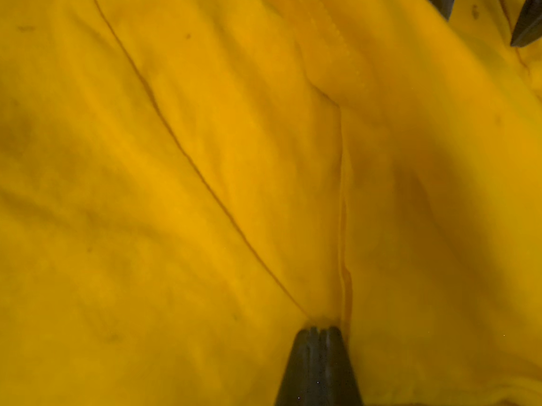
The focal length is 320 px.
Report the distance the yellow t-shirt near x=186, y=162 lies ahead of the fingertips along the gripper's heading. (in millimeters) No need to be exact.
29
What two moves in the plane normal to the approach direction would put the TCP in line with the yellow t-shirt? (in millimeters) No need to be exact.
left by 43, up by 43
